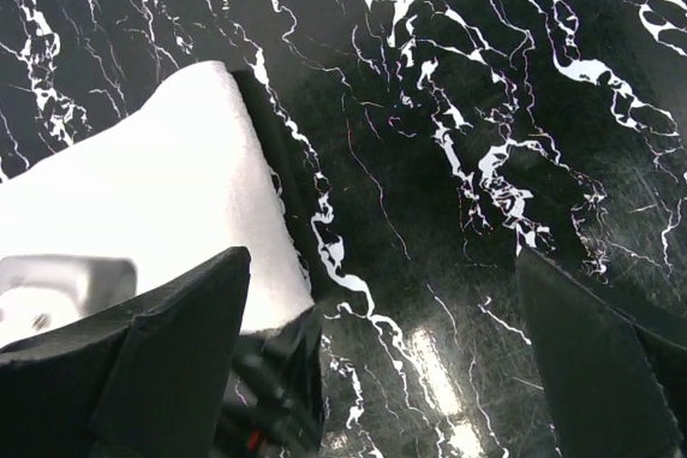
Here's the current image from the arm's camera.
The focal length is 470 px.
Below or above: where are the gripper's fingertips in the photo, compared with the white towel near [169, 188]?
Below

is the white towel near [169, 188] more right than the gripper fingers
No

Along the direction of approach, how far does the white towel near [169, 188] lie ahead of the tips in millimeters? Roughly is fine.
188 mm

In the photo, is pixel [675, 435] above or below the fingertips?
Below

